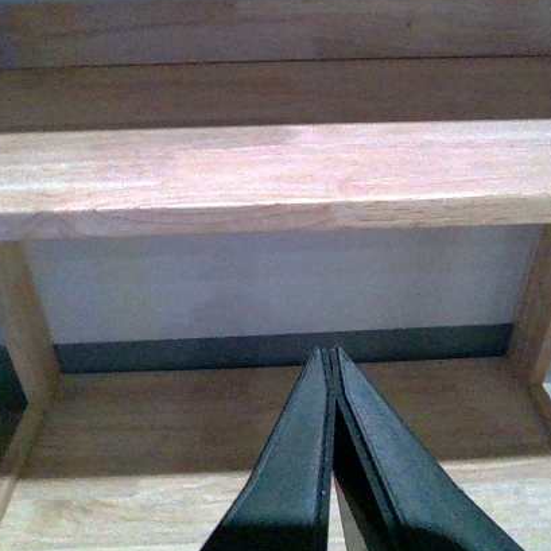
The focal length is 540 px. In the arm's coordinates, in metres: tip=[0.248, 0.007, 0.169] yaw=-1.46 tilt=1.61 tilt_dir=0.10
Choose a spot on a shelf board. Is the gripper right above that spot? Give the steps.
Shelf board: pixel (280, 175)
Where the gripper would land: (321, 548)
Gap right in the picture: about -0.009 m
Gap up in the picture: about 0.202 m
Picture right, in the arm's axes = (cos(yaw), sin(yaw)) = (cos(-1.46), sin(-1.46)) = (0.111, -0.994)
Picture up, in the arm's axes = (-sin(yaw), cos(yaw)) = (0.994, 0.111)
Move = gap right * picture right + gap up * picture up = -0.009 * (0.111, -0.994) + 0.202 * (0.994, 0.111) = (0.200, 0.031) m
Target = tip + move = (0.248, 0.007) + (0.200, 0.031) = (0.448, 0.038) m
Length of the move = sqrt(0.200^2 + 0.031^2) = 0.202 m
Lined up (within 0.02 m)? 0.202 >= 0.02, so no
